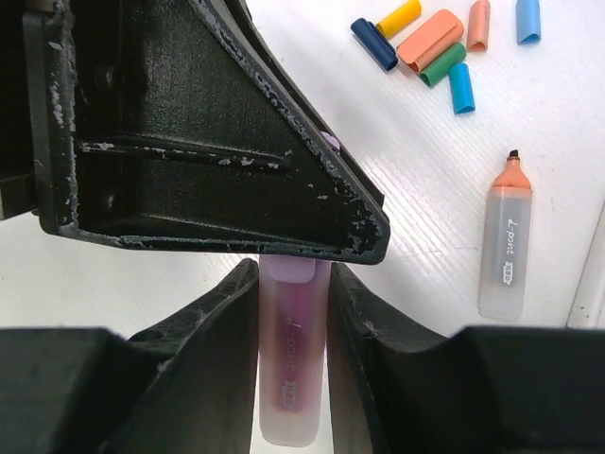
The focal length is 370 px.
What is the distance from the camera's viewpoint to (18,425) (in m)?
0.03

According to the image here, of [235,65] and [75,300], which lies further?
[75,300]

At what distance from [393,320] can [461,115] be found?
203 mm

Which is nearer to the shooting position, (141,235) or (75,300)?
(141,235)

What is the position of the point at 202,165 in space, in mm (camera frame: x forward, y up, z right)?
(93, 15, -24)

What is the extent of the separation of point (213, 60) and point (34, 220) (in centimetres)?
32.3

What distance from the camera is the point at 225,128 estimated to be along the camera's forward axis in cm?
9.0

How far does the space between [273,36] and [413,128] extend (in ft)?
0.42

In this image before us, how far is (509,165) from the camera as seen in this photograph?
0.739 ft

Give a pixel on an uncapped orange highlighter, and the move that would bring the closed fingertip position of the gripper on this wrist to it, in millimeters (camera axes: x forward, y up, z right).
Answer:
(506, 241), offset (68, 8, 124)

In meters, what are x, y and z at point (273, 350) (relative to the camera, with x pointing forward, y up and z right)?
(0.125, -0.043, -0.009)

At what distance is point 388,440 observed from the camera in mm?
62

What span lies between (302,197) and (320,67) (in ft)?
0.68

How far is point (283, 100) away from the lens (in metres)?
0.09

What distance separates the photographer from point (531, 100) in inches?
9.20

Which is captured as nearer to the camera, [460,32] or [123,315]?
[460,32]

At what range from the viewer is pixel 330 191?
95 millimetres

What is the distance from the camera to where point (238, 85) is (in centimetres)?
8.7
